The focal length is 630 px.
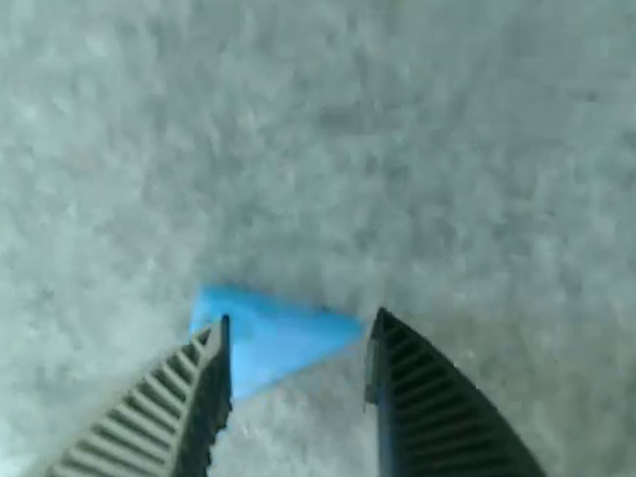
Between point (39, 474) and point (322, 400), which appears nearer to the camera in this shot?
point (39, 474)

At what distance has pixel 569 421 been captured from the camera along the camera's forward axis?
138 mm

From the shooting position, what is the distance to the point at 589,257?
128mm

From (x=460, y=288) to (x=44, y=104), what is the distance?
0.09 metres

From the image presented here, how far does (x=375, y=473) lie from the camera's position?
5.55 inches

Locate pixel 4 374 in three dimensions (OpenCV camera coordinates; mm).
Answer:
(-69, 30, 135)

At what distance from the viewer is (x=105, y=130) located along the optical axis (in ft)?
0.40

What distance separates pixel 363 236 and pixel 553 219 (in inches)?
1.46

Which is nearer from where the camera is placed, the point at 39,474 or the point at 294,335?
the point at 39,474

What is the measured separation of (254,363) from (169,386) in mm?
31

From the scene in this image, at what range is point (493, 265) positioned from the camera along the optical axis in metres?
0.13

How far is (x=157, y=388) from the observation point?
99 millimetres

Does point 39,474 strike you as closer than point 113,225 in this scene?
Yes

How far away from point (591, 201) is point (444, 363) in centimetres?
4.5

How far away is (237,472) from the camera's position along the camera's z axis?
14.1 cm

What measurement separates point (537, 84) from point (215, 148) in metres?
0.06

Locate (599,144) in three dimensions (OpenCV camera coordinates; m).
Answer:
(0.053, -0.018, 0.122)

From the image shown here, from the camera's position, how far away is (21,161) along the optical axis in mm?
123

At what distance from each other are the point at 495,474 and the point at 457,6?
0.08 m

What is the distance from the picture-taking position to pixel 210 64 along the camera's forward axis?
11.9 cm

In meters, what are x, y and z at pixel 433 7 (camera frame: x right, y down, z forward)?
(0.021, -0.042, 0.116)
